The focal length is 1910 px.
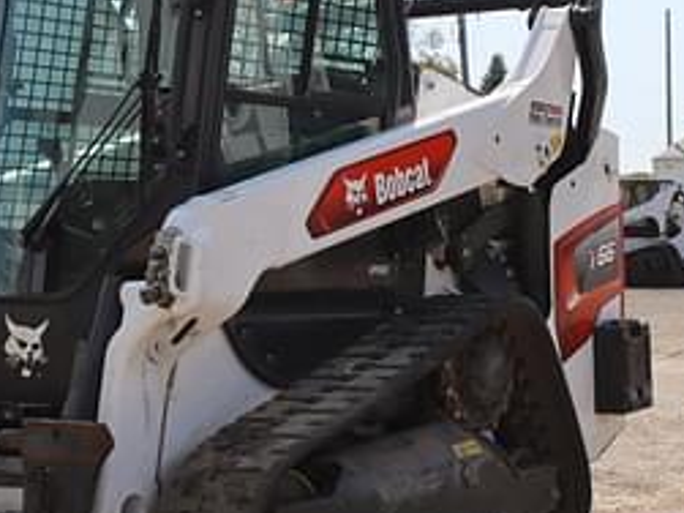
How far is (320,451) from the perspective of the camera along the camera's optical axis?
7.25m

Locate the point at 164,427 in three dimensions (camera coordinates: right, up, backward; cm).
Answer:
(-65, -63, -705)

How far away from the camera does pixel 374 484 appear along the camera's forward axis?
7283 mm

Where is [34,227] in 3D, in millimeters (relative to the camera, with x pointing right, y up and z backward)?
(-1222, 114, -7572)

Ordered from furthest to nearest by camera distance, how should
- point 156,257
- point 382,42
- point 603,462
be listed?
point 603,462 > point 382,42 > point 156,257

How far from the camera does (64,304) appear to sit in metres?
7.32

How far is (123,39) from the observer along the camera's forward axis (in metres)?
7.62

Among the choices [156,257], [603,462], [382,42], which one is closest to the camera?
[156,257]

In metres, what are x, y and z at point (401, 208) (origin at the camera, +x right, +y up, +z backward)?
(0.25, 0.20, -7.96)

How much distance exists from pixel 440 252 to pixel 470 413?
0.76 metres

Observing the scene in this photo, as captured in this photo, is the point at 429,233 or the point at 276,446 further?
the point at 429,233

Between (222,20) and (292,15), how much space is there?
537mm

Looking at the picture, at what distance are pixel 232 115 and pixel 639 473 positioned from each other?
187 inches

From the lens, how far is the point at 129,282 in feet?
23.1

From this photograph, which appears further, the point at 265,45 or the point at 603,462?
the point at 603,462

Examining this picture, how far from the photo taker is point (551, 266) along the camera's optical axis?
9.12 meters

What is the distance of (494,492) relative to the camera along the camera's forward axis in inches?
315

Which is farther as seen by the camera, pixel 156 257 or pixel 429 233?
pixel 429 233

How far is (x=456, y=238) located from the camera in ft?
28.5

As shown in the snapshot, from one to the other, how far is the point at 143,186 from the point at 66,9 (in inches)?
36.2

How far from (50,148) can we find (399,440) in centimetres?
183

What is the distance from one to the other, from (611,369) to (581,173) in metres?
0.98

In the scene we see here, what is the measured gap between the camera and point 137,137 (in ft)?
24.4
